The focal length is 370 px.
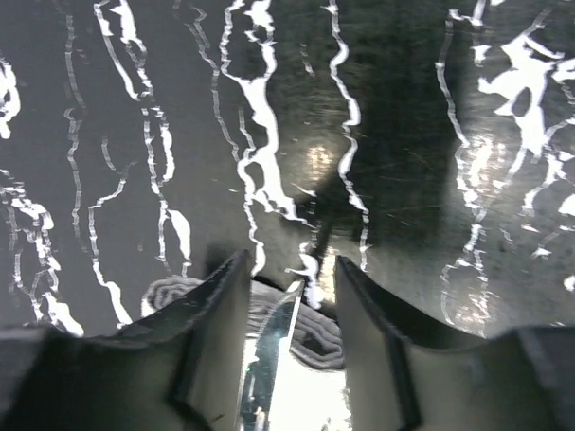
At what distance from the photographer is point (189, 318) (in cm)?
8.5

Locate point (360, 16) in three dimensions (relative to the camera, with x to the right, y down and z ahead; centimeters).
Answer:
(2.7, -7.3, 13.4)

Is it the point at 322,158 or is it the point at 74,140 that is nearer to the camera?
the point at 322,158

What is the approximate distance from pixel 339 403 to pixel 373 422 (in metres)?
0.112

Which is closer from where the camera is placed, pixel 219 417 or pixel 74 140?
pixel 219 417

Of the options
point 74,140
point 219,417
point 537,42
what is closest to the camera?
point 219,417

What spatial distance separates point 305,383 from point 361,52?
0.487ft

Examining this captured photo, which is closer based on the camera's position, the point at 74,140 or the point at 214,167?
the point at 214,167

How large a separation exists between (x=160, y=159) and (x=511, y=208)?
0.512 ft

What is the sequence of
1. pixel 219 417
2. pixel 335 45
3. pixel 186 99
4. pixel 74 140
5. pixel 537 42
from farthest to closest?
pixel 74 140, pixel 186 99, pixel 335 45, pixel 537 42, pixel 219 417

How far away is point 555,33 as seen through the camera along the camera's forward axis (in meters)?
0.117

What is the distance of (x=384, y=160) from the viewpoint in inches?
5.81

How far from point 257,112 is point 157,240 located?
3.58 inches

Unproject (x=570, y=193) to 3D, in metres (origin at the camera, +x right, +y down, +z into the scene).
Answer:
(0.101, -0.008, 0.129)

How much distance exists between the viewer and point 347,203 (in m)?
0.158

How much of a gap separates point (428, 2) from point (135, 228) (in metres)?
0.173

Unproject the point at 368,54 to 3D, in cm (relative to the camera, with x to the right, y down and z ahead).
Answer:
(3.0, -6.0, 13.7)

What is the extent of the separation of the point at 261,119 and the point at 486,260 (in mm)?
109

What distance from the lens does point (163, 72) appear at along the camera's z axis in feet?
0.553

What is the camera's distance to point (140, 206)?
0.197 metres

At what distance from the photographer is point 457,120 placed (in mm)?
134

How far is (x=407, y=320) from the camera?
0.082m

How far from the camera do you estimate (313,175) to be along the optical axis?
16.0 cm
